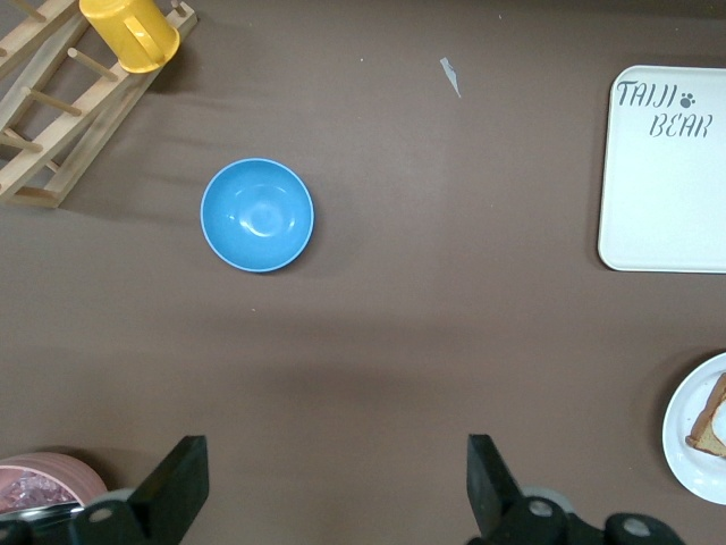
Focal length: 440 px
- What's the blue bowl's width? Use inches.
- Just about 5.3 inches.
